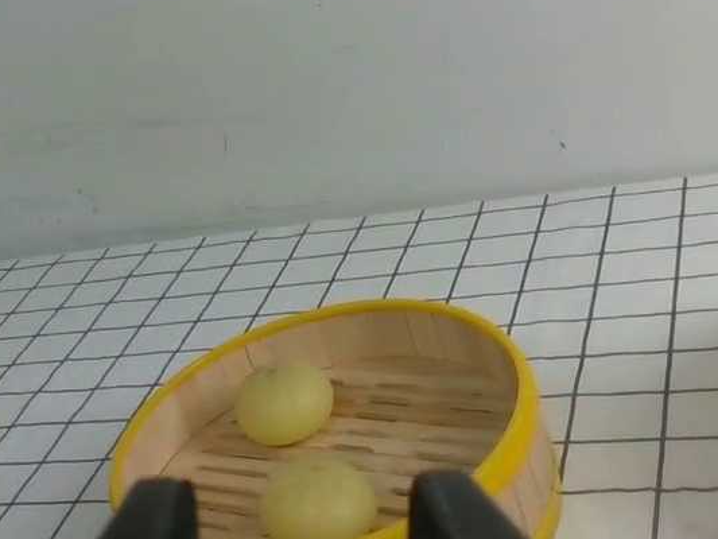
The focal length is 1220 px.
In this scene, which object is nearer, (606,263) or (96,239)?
(606,263)

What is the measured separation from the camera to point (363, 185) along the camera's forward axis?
98.7 cm

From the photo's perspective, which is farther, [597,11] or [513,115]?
[513,115]

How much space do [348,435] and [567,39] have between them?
1.169ft

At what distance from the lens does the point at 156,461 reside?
673mm

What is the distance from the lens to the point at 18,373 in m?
0.921

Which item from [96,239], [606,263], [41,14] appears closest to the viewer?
[606,263]

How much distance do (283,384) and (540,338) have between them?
17.5 centimetres

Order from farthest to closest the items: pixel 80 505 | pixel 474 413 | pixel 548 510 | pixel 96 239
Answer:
pixel 96 239, pixel 80 505, pixel 474 413, pixel 548 510

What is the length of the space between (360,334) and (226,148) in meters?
0.340

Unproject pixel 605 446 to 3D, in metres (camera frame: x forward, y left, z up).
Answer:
(0.648, -0.126, -0.091)

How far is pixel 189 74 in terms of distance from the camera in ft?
3.222

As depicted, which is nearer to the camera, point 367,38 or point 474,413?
point 474,413

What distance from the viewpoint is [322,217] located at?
101.3 centimetres

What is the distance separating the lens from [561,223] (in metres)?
0.884

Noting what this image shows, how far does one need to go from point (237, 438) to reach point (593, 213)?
0.331m

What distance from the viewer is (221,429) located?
0.702 metres

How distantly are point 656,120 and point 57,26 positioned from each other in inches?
18.98

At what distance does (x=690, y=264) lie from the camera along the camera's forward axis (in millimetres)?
783

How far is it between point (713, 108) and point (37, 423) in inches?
20.38

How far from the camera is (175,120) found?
3.314 ft

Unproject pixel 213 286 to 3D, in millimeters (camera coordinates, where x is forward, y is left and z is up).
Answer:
(959, 115, -13)

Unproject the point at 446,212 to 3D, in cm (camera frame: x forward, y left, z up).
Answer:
(95.2, -6.7, 4.4)
